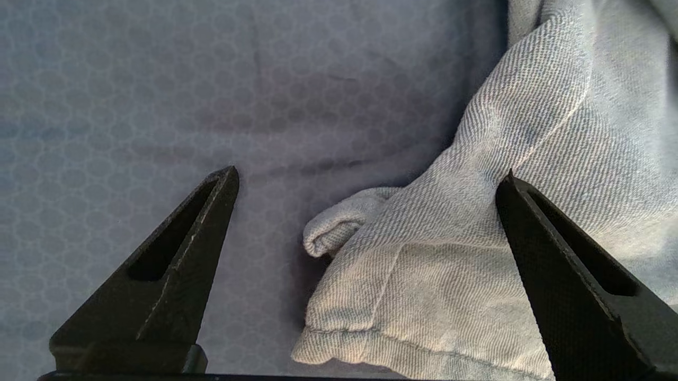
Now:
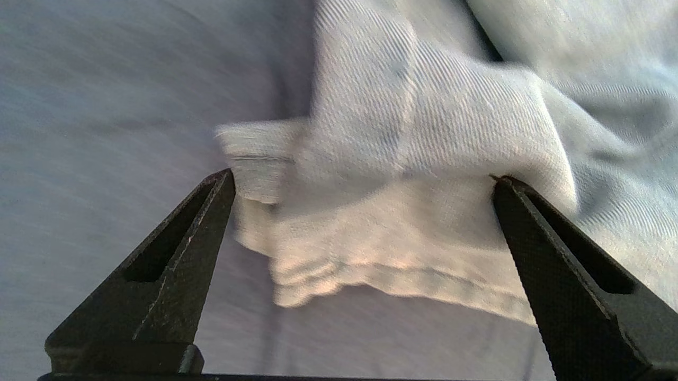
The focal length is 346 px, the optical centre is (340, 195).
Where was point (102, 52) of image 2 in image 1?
[318, 100]
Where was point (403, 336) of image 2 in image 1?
out of view
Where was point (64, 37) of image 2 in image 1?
[292, 89]
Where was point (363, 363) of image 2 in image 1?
out of view
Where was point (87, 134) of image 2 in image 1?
[302, 175]
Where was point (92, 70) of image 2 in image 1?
[310, 117]
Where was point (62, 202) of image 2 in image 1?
[279, 238]
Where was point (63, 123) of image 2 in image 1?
[284, 166]
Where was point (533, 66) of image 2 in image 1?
out of view
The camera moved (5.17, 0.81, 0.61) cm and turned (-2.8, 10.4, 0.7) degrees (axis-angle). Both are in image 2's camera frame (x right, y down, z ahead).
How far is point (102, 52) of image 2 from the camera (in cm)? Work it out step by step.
Same point in image 1: (318, 100)
Lens distortion: small
Corrected for the turn = (318, 100) rotated by (2.8, -10.4, -0.7) degrees = (251, 79)
Parallax in x = 251 − 102 = 149 px
Pixels from centre = 251 − 340 = -89 px
Depth = (focal length × move right − pixels from centre × move ahead) ÷ parallax = (346 × 5.17 − (-89) × 0.61) ÷ 149 = (1788.82 − (-54.29)) ÷ 149 = 1843.11 ÷ 149 = 12.4 cm
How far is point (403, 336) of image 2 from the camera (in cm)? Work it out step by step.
Same point in image 1: out of view, so can't triangulate
Depth ≈ 20.6 cm
